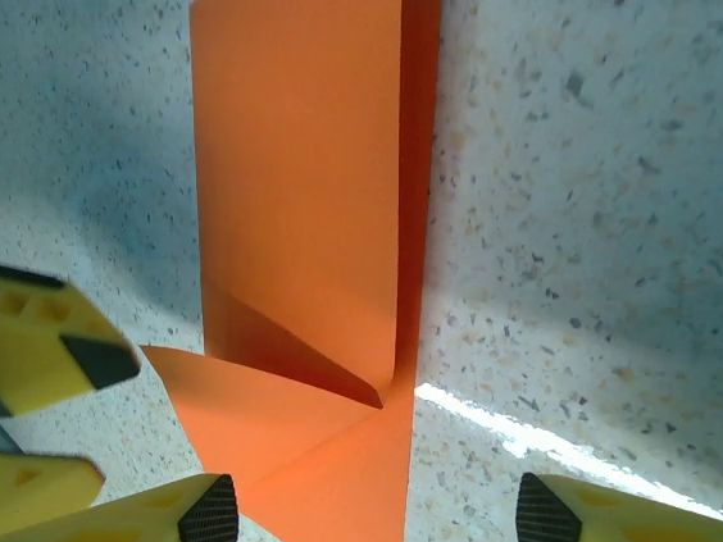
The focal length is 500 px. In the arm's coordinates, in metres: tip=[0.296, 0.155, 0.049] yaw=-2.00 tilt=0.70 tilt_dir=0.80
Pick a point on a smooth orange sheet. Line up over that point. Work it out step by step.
Smooth orange sheet: pixel (314, 90)
Where the gripper would land: (483, 417)
Error right in the picture ~ -0.051 m
Error up in the picture ~ 0.082 m
Picture right, in the arm's axes = (cos(yaw), sin(yaw)) = (cos(-2.00), sin(-2.00)) = (-0.416, -0.909)
Picture up, in the arm's axes = (-sin(yaw), cos(yaw)) = (0.909, -0.416)
Move = error right * picture right + error up * picture up = -0.051 * (-0.416, -0.909) + 0.082 * (0.909, -0.416) = (0.096, 0.012) m
New position = tip + move = (0.296, 0.155) + (0.096, 0.012) = (0.392, 0.167) m
Distance to move = sqrt(0.096**2 + 0.012**2) = 0.097 m
Lined up already (within 0.02 m)? 0.097 >= 0.02, so no
